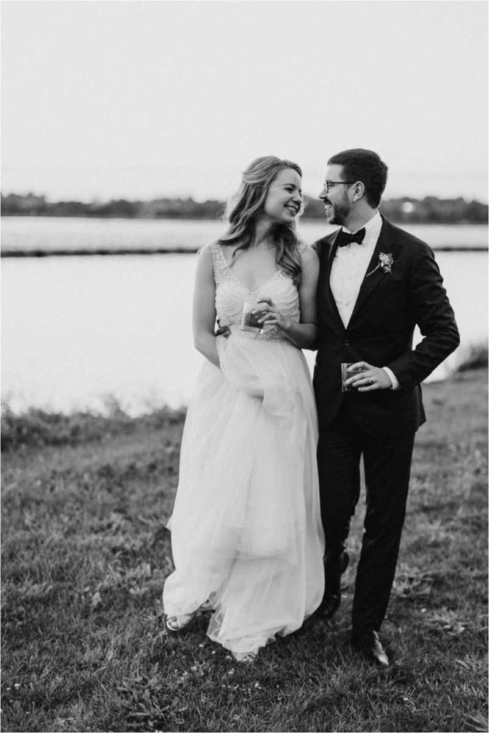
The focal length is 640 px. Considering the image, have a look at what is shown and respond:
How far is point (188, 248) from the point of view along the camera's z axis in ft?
93.7

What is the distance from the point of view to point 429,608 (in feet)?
13.1

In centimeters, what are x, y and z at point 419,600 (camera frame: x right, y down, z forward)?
(110, 147, 405)

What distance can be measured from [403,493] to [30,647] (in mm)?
2114

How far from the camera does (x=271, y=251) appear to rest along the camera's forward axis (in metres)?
3.65

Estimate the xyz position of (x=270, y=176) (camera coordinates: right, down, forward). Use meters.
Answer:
(0.14, -1.04, 3.52)

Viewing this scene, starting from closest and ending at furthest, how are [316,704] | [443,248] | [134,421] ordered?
[316,704] < [134,421] < [443,248]

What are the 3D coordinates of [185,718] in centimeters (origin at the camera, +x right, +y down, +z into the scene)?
(-27, 160, 292)

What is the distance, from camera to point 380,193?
11.1 ft

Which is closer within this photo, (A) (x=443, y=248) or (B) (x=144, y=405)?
(B) (x=144, y=405)

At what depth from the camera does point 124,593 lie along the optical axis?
390 centimetres

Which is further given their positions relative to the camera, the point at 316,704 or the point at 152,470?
the point at 152,470

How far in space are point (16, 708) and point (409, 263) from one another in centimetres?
279

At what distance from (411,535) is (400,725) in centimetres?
207

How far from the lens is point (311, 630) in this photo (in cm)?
365

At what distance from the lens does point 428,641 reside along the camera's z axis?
3.61 meters

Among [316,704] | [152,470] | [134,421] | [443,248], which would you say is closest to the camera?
[316,704]

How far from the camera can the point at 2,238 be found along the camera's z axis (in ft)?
70.0

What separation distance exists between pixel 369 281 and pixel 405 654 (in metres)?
1.99

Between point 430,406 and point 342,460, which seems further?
point 430,406

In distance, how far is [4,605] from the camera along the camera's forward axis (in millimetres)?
3660

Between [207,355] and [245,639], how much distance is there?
1537mm

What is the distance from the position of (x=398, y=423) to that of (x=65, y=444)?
468 centimetres
